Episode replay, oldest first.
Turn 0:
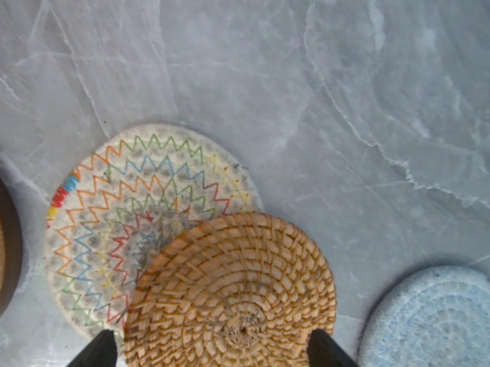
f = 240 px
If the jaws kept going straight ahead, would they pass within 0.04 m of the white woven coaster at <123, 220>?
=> No
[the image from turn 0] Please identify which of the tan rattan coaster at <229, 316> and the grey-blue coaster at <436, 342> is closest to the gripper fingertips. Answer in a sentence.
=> Between the tan rattan coaster at <229, 316> and the grey-blue coaster at <436, 342>, my fingertips are closest to the tan rattan coaster.
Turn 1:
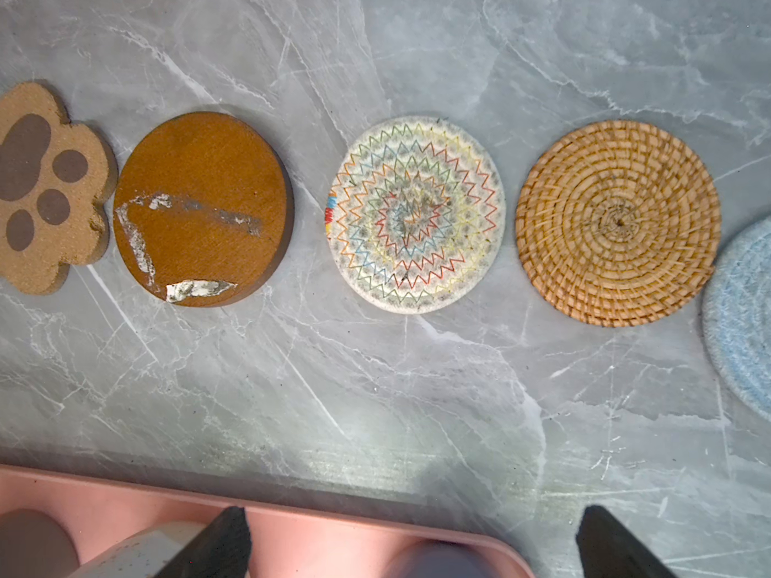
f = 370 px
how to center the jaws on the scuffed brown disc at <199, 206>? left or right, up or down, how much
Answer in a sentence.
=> Pointing the fingers straight at the scuffed brown disc at <199, 206> calls for a shift of 0.127 m left and 0.042 m up.
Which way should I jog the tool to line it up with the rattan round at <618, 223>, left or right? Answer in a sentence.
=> With respect to the fingers, the rattan round at <618, 223> is located on the right.
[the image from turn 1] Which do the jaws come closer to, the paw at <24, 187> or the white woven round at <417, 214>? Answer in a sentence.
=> Between the paw at <24, 187> and the white woven round at <417, 214>, the end effector is closest to the white woven round.
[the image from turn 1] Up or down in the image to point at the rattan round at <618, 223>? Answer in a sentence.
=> Judging by the wrist camera, the tool tip reaches alignment with the rattan round at <618, 223> by moving up.
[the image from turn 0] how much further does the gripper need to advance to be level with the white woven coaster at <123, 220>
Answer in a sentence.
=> In the gripper's forward direction, the gap from the tips to the white woven coaster at <123, 220> measures 0.035 m.
